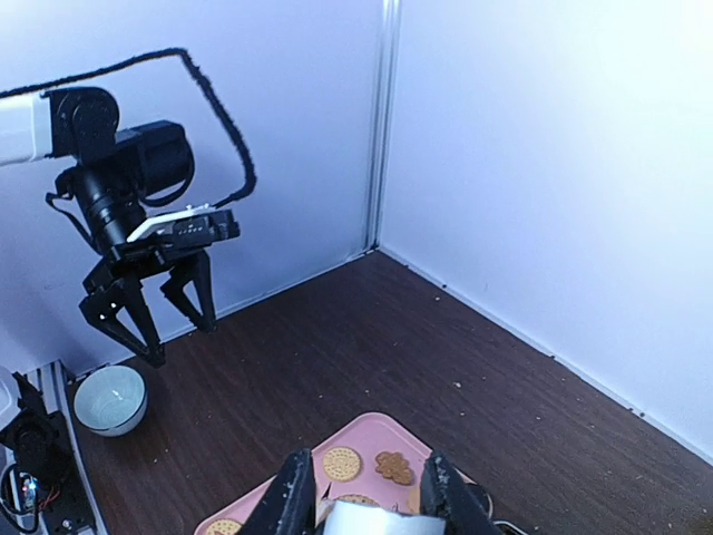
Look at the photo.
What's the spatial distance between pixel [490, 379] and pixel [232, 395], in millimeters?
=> roughly 398 mm
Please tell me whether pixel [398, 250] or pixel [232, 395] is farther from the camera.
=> pixel [398, 250]
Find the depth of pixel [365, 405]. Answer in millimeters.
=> roughly 514 mm
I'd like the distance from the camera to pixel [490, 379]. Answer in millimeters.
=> roughly 563 mm
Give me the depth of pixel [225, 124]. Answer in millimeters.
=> roughly 541 mm
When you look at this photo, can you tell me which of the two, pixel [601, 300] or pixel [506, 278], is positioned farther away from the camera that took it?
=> pixel [506, 278]
